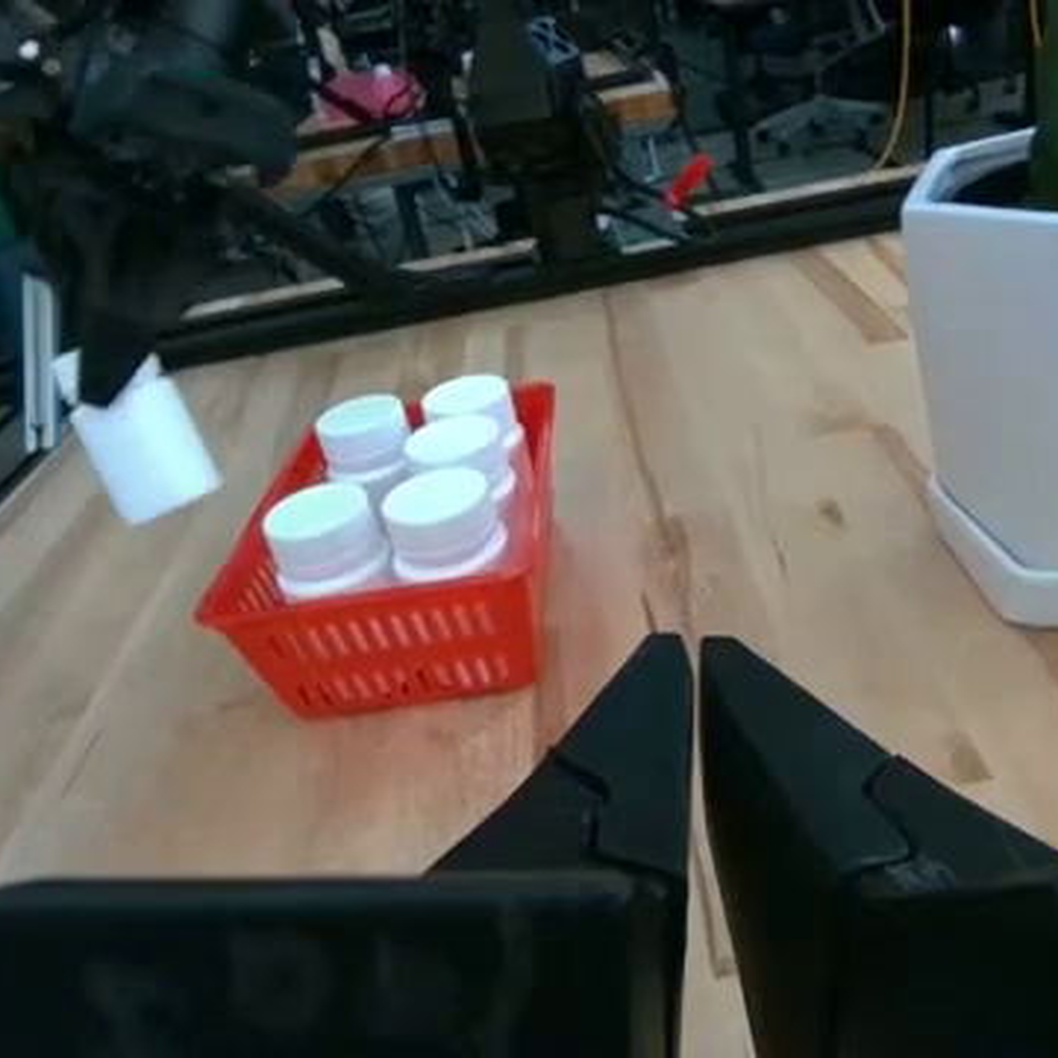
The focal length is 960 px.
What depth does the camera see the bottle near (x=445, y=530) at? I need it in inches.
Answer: 11.9 in
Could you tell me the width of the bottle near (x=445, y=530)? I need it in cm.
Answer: 3.4 cm
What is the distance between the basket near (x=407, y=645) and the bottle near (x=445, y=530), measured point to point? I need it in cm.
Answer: 4.3 cm
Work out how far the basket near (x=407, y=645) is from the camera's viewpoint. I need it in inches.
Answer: 12.4 in
